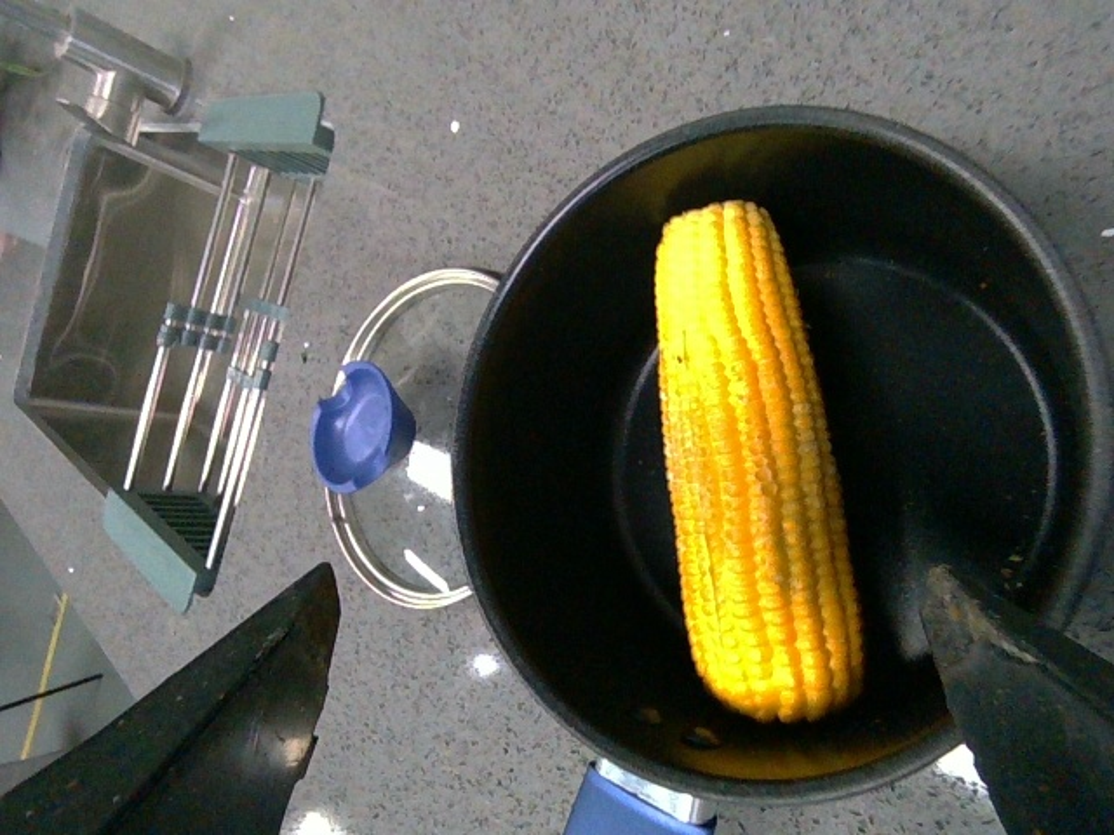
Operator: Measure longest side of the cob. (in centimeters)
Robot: 14.9
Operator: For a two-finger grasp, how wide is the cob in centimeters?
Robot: 4.8
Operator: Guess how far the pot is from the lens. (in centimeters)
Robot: 25.0
